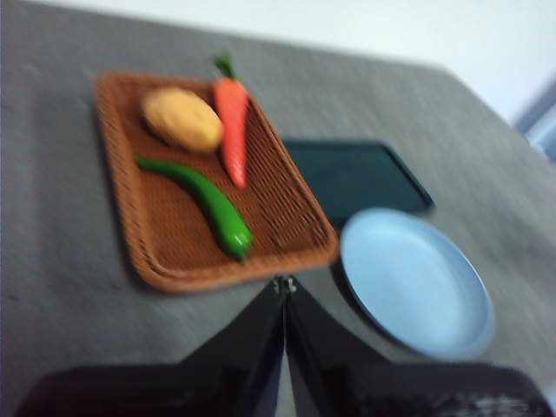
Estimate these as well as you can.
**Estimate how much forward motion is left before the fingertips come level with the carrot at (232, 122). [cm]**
Roughly 36.6 centimeters.

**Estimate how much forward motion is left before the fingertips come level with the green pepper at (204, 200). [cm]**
Roughly 27.1 centimeters.

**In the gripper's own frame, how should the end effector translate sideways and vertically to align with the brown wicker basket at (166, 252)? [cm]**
Left 11.1 centimeters, then down 9.7 centimeters.

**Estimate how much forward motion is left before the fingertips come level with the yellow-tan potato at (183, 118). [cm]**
Roughly 32.9 centimeters.

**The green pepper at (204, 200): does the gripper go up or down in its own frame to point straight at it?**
Down.

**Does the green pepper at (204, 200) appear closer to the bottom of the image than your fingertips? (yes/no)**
No.

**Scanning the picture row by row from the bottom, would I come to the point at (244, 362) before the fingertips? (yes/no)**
Yes.

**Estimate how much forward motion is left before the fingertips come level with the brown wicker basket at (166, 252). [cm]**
Roughly 22.0 centimeters.

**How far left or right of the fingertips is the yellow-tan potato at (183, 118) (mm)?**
Left 111 millimeters.

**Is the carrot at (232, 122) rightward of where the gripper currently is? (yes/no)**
No.

